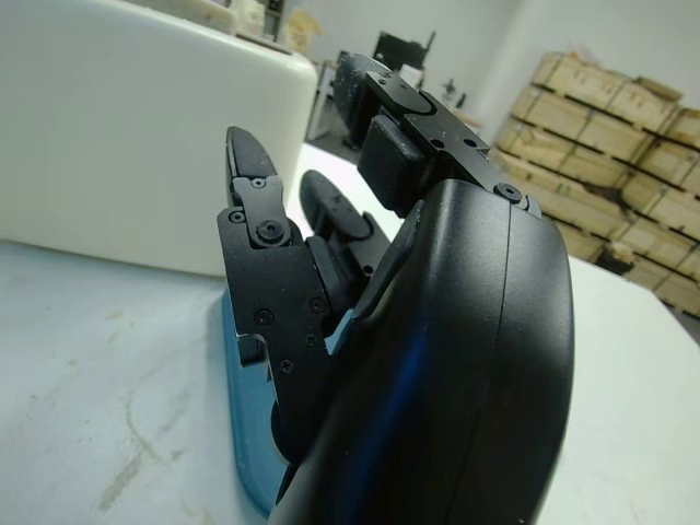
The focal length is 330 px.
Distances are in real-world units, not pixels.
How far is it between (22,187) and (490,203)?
0.841 ft

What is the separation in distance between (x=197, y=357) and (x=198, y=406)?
31 mm

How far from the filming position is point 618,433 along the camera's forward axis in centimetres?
28.0

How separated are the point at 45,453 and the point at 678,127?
3.615m

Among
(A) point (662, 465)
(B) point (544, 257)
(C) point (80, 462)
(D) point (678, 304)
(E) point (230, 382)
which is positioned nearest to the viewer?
(B) point (544, 257)

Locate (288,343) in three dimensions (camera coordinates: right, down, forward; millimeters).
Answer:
(-12, 19, 72)

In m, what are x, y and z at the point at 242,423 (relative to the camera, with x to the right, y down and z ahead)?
(-0.050, 0.084, 0.168)

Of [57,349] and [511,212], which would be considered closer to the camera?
[511,212]

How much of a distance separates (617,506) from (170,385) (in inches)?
11.93

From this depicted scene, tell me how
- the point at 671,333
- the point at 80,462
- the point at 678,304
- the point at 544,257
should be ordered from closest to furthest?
the point at 544,257
the point at 80,462
the point at 671,333
the point at 678,304

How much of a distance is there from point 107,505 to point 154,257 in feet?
0.482

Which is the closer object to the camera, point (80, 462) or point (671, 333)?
point (80, 462)

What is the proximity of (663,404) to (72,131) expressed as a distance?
56.1cm

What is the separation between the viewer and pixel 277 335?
73mm

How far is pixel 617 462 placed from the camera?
0.252 meters

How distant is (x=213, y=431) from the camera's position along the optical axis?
0.167 m

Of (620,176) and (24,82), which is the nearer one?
(24,82)

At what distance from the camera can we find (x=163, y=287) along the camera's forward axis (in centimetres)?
23.0

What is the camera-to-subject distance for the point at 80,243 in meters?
0.218

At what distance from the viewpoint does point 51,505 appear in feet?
0.406

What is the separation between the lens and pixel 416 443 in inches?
1.82

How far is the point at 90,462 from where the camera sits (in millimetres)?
140

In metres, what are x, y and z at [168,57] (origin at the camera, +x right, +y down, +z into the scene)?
(-0.089, -0.104, 0.169)
